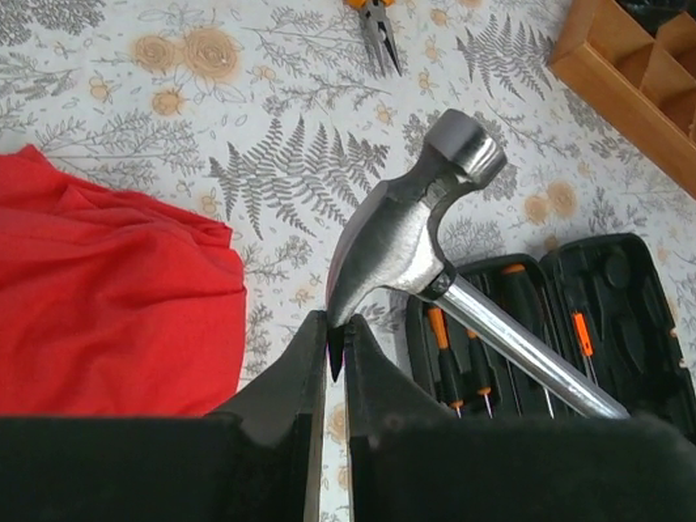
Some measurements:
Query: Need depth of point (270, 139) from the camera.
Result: Point (270, 139) sits about 40 cm away.
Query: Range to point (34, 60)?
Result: Depth: 34 cm.
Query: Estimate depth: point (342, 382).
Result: That's 39 cm.
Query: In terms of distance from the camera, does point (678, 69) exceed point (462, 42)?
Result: Yes
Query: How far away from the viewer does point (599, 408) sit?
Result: Depth: 15 cm.
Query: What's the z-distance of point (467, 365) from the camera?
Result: It's 40 cm away.
